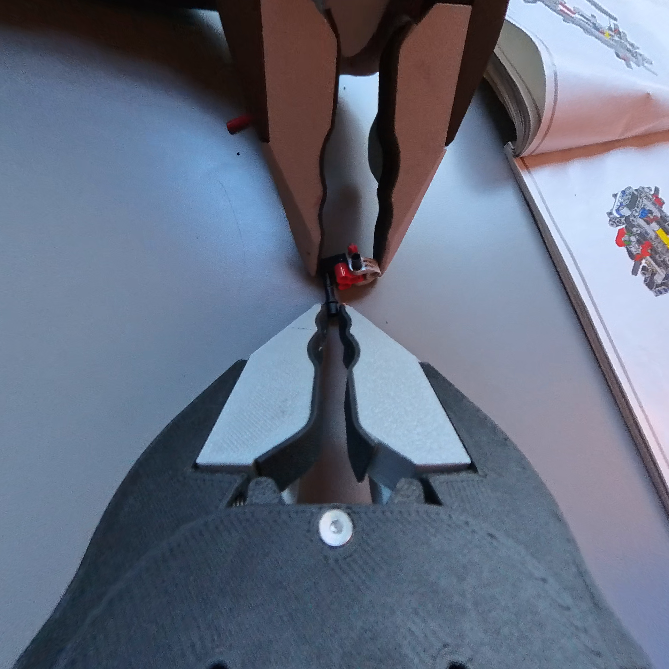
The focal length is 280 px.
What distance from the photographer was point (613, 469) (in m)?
0.153

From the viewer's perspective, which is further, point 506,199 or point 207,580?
point 506,199

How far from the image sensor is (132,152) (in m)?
0.160

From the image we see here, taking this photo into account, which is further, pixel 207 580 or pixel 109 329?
pixel 109 329

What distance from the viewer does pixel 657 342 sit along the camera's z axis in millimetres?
168

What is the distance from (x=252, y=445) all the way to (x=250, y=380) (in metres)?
0.024

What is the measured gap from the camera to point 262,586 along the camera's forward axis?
0.043 m

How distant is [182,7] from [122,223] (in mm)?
155

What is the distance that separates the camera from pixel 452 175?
182 mm

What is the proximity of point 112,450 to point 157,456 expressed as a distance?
0.301ft

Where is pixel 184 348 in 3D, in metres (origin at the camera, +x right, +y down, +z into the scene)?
(-0.076, 0.007, 0.142)

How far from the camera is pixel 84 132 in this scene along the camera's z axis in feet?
0.523

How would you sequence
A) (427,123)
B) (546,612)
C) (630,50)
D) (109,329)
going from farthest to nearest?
(630,50) > (109,329) > (427,123) > (546,612)

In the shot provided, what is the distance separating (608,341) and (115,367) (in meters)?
0.269

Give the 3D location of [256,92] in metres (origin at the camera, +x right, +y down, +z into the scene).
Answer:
(-0.027, -0.084, 0.098)

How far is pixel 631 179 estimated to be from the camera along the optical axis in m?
0.191

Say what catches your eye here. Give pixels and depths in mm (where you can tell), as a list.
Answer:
- black pin [331,298]
- small assembly [349,269]: 145 mm

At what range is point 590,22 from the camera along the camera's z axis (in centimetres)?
20.1
